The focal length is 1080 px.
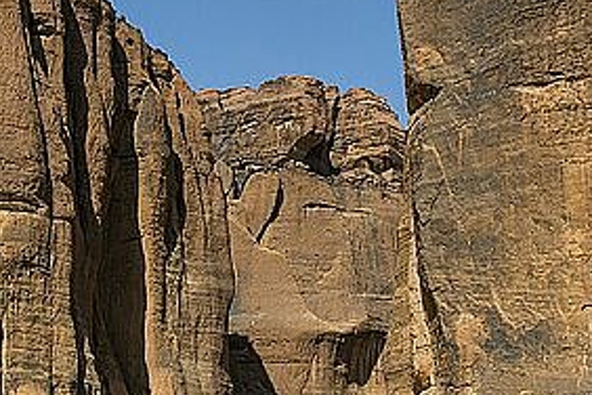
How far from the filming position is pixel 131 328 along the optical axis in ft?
233

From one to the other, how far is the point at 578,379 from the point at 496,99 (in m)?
9.20

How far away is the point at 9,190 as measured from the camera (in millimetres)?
59759

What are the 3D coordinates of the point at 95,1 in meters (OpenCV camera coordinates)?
(-13.70, -13.38, 74.22)

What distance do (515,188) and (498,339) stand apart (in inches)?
179

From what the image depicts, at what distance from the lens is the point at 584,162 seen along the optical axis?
31.1m

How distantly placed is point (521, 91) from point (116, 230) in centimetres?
4402

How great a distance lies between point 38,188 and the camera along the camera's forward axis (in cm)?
6058

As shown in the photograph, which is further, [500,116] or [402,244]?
[402,244]

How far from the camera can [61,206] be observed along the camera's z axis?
61.8 meters

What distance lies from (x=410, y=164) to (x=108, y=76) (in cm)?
3874

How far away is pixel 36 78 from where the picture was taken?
211 feet

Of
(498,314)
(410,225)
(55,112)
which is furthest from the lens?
(55,112)

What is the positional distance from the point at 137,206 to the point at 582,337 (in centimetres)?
4716

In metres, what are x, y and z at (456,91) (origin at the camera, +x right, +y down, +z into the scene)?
(5.19, -3.42, 35.54)

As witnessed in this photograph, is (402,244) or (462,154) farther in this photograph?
(402,244)

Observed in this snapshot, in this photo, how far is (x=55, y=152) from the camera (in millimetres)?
62779

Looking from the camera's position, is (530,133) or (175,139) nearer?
(530,133)

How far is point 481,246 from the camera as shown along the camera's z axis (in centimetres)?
3313

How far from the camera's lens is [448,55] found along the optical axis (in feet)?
118

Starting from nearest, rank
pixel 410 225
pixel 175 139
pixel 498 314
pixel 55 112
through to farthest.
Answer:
pixel 498 314, pixel 410 225, pixel 55 112, pixel 175 139

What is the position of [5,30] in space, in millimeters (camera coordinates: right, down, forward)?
(-17094, -9796, 63576)

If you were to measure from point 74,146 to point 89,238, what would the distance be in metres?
5.99
